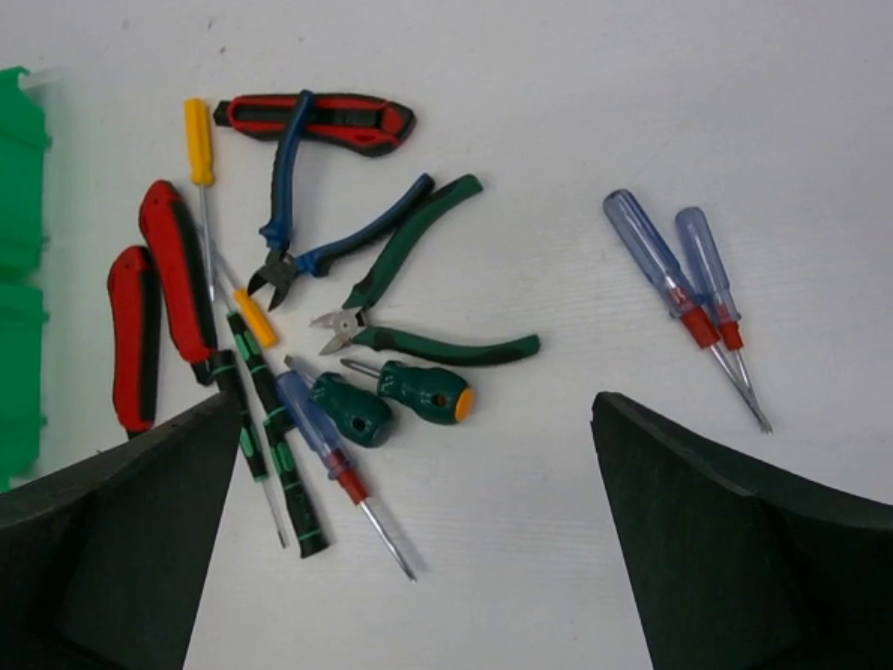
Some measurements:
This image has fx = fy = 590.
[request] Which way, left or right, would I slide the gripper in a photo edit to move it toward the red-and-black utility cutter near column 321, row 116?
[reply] left
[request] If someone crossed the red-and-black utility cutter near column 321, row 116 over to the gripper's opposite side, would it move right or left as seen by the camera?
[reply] right
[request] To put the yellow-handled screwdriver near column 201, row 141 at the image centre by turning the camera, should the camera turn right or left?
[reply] left
